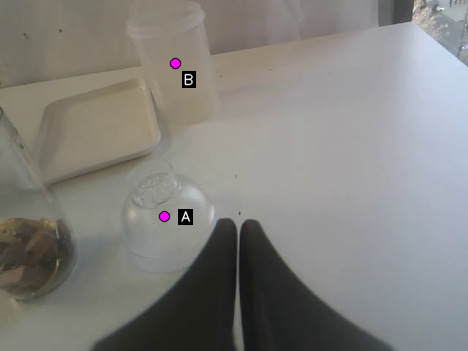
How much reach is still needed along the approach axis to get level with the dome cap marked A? Around 165 mm forward.
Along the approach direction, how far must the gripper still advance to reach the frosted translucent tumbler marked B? About 368 mm.
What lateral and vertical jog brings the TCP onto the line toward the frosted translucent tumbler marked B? Shift 70 mm to the left and 29 mm up.
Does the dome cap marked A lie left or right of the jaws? My answer: left.
